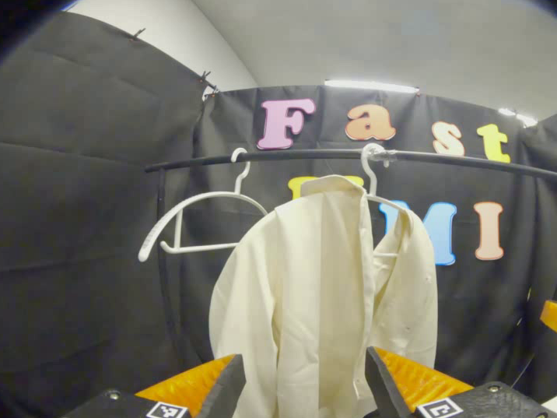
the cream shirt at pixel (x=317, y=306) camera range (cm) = 29
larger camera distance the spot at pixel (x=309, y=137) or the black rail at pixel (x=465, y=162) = spot at pixel (x=309, y=137)
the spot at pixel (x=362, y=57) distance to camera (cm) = 222
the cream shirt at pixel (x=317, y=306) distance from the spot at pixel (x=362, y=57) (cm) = 298
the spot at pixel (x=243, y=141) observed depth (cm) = 125
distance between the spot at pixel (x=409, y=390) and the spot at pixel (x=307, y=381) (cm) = 26
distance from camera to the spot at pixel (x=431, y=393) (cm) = 6
